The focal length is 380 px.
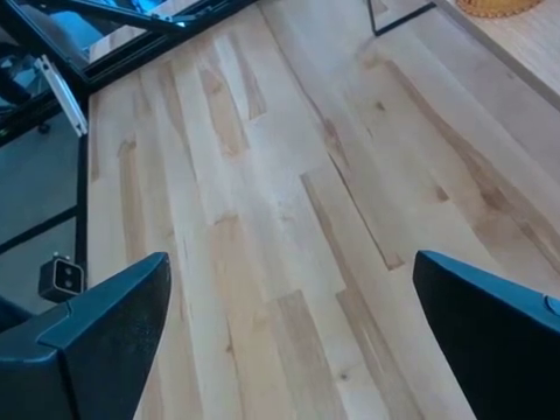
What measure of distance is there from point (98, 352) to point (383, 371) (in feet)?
1.04

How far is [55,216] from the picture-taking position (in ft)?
6.13

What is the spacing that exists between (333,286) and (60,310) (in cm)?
33.5

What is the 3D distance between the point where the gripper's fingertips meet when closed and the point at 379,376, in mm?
269

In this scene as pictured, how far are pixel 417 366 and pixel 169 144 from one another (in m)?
0.44

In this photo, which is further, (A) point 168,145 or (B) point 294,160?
(A) point 168,145

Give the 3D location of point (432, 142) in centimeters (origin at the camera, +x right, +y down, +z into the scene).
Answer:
(16.8, -7.4, 42.2)

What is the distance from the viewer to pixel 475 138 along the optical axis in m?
0.41

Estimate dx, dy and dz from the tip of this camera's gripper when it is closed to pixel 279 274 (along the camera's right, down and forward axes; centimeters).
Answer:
(-0.7, 5.1, 29.9)

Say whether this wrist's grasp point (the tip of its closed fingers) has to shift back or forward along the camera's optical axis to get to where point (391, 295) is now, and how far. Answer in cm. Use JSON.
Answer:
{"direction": "forward", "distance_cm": 25.2}

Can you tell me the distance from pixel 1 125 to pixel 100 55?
24.5cm

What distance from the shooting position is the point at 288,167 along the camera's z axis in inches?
18.57

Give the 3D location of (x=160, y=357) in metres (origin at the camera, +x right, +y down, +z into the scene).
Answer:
(-0.131, 0.162, 0.408)

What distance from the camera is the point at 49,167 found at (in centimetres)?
207.5

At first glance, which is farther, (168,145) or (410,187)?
(168,145)

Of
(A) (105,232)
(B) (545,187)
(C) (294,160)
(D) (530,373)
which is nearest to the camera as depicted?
(D) (530,373)

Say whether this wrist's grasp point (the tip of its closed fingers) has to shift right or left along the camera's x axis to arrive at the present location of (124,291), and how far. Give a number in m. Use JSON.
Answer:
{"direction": "left", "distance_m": 0.038}

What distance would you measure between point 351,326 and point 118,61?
650 millimetres

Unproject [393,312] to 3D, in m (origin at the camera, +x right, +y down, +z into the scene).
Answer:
(0.105, 0.094, 0.353)

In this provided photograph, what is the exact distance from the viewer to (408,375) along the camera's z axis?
0.33 metres

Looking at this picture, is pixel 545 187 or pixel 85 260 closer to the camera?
pixel 545 187

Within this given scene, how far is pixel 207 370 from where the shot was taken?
15.17 inches

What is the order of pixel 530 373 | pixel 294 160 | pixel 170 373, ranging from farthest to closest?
pixel 294 160
pixel 170 373
pixel 530 373

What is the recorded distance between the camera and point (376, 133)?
45.2 centimetres

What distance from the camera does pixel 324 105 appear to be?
1.638 ft

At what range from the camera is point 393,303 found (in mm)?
356

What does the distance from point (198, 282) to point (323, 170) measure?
197mm
